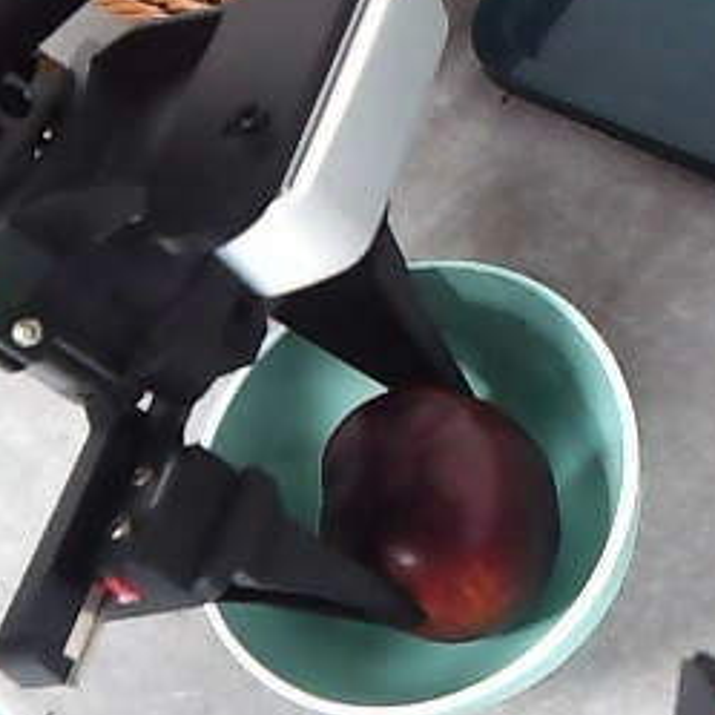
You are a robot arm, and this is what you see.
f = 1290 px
Is the plum at (440, 495) more than 10 cm in width?
a) No
b) Yes

a

Which of the two, the green bowl or the plum at (440, 495), is further from the camera?
a) the plum
b) the green bowl

b

